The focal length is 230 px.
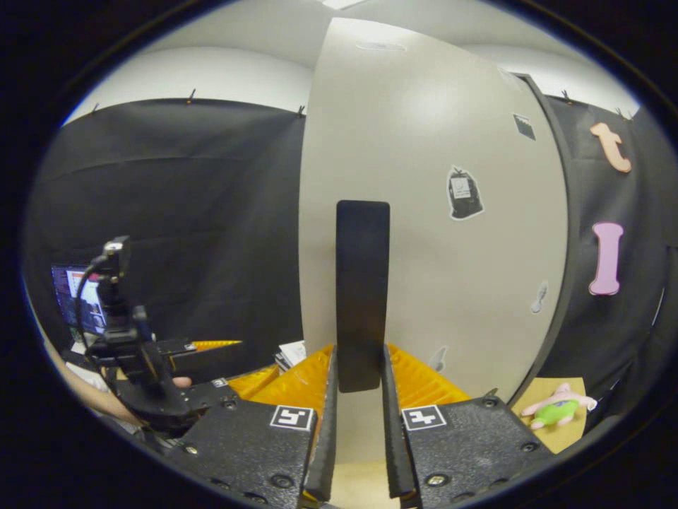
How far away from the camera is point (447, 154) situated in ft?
0.477

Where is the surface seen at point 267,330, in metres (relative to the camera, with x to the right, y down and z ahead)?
(-0.226, 0.263, 0.643)

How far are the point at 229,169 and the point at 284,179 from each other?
195mm

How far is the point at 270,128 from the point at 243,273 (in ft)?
1.753

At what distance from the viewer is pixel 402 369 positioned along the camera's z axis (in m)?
0.108

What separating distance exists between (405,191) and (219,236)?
63.9 centimetres

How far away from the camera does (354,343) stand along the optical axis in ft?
0.429

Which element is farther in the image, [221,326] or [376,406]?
[221,326]

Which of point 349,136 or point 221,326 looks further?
point 221,326

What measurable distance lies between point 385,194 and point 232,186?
0.625m

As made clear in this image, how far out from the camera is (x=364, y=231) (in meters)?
0.123

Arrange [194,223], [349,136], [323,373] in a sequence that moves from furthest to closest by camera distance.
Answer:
[194,223] > [349,136] > [323,373]

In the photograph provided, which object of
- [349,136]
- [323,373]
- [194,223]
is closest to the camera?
[323,373]

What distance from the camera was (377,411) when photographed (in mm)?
158

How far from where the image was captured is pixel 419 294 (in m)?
0.157

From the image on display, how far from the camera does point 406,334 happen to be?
6.30 inches

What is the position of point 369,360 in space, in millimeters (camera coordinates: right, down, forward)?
(19, 78, 132)

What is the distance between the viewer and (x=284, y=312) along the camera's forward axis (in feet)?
2.105

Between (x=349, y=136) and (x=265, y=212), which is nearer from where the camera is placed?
(x=349, y=136)

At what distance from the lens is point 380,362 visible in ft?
0.423

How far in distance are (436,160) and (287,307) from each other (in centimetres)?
60.2

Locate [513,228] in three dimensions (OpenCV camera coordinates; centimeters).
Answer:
(14.7, -2.6, 14.9)

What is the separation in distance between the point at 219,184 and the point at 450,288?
70.4 cm
